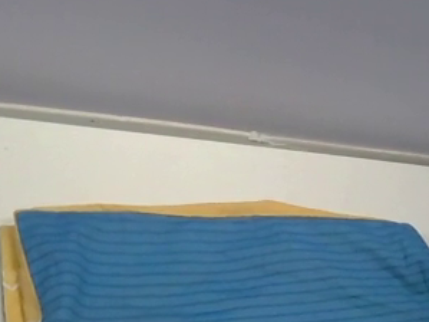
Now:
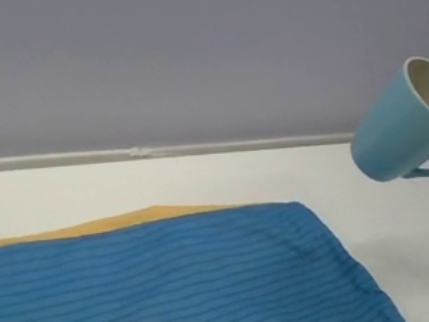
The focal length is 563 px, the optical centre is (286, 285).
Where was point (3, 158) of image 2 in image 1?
[127, 118]
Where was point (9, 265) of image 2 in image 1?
[119, 233]
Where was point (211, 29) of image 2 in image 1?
[364, 29]
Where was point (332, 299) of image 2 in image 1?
out of view
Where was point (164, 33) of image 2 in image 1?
[316, 24]
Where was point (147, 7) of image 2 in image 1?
out of view
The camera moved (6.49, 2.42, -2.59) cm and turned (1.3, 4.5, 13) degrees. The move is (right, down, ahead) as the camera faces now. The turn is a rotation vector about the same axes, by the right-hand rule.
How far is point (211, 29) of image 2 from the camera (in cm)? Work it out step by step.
In image 1: (364, 29)
Lens distortion: small
With the camera's turn undone = (364, 29) rotated by (-1.3, -4.5, -13) degrees = (262, 39)
Disparity in x = 262 - 211 = 51 px
Pixels from centre = 262 - 286 = -24 px
Depth = (focal length * move right - pixels from centre * move ahead) / disparity = (563 * 6.49 - (-24) * (-2.59)) / 51 = (3653.87 - 62.16) / 51 = 3591.71 / 51 = 70.4 cm
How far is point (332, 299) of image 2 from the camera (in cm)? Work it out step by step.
In image 1: out of view, so can't triangulate
Depth by eye ≈ 64.2 cm
